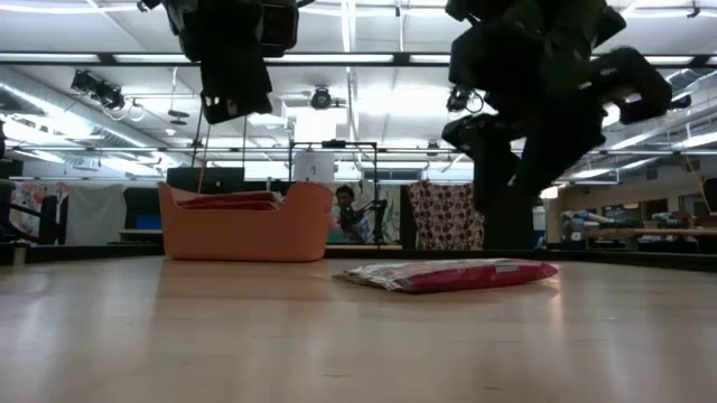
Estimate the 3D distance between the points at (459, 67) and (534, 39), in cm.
5.3
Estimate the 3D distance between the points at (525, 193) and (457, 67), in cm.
10.9
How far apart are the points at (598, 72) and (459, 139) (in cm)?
13.3
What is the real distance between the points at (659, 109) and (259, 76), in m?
0.274
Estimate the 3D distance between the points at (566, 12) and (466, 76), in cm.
9.7
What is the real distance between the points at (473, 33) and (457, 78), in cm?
3.9
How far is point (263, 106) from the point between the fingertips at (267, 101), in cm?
1.0
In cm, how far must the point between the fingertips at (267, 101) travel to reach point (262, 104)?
1.1
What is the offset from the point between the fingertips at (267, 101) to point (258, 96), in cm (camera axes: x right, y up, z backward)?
-1.1, 0.8, -1.3
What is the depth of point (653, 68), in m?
0.217
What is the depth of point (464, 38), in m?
0.281
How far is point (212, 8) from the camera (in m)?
0.280
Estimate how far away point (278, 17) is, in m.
0.352
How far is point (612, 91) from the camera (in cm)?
23.3
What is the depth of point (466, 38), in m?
0.279
